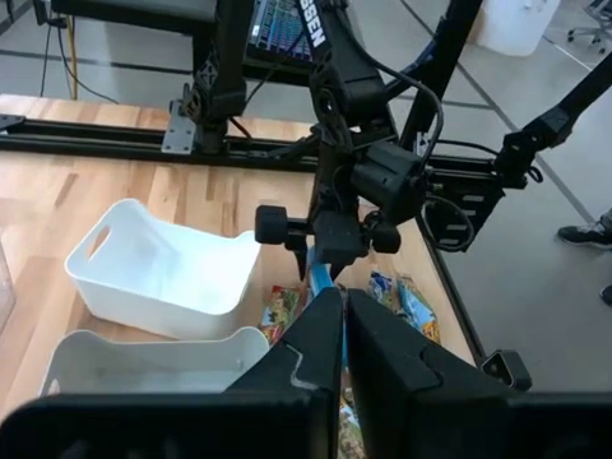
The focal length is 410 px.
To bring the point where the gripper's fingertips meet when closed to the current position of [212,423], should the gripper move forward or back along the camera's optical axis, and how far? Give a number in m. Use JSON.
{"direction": "back", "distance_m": 0.075}

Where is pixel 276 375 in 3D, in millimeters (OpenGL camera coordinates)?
(-5, -22, -62)

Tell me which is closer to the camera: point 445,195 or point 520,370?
point 520,370

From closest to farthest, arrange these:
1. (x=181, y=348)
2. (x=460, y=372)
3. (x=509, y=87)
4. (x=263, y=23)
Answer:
(x=460, y=372)
(x=181, y=348)
(x=263, y=23)
(x=509, y=87)

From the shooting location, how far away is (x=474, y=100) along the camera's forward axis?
309.1 centimetres

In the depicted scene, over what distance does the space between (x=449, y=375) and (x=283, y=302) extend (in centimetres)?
47.7

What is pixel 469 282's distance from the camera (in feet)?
5.924

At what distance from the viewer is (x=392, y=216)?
1.381 ft

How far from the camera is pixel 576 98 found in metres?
0.700

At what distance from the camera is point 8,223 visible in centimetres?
56.7

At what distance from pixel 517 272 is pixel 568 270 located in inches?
11.48

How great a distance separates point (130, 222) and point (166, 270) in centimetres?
7.8

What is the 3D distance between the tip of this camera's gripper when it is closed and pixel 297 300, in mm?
436

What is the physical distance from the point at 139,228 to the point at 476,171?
660mm

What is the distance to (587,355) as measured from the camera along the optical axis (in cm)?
162.5

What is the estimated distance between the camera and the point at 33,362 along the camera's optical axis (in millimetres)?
438

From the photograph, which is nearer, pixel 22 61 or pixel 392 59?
pixel 22 61

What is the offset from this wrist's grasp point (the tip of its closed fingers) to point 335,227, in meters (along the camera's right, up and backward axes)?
(0.024, 0.022, -0.362)

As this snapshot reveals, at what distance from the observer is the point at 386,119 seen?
17.74 inches

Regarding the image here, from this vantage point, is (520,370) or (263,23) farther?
(263,23)

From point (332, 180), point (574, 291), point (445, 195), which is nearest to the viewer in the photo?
point (332, 180)

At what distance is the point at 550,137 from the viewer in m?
0.740

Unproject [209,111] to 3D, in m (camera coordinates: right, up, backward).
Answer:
(-0.151, 0.185, -0.648)

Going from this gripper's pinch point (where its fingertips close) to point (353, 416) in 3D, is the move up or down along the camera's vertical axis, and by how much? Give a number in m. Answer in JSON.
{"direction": "down", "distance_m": 0.172}

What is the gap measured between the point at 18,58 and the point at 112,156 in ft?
8.227

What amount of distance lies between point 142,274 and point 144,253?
1.11 inches

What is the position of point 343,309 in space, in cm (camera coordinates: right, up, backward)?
(0.8, -1.8, -9.2)
